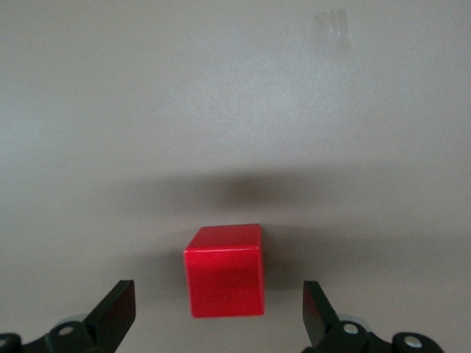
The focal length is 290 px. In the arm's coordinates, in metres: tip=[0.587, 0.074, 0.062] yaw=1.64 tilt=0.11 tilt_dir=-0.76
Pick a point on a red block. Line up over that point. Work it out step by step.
Red block: at (223, 255)
Where the gripper would land: (222, 277)
Gap right in the image ≈ 0.001 m
Gap up in the image ≈ 0.014 m
Image right, in the arm's axes = (cos(yaw), sin(yaw)) = (cos(1.64), sin(1.64)) = (-0.069, 0.998)
Image up, in the arm's axes = (-sin(yaw), cos(yaw)) = (-0.998, -0.069)
Move = gap right × image right + gap up × image up = 0.001 × (-0.069, 0.998) + 0.014 × (-0.998, -0.069) = (-0.014, 0.000) m
Goal = tip + move = (0.587, 0.074) + (-0.014, 0.000) = (0.573, 0.074) m
Distance to move = √((-0.014)² + 0.000²) = 0.014 m
Lined up to begin with (within 0.02 m)? 0.014 < 0.02, so yes
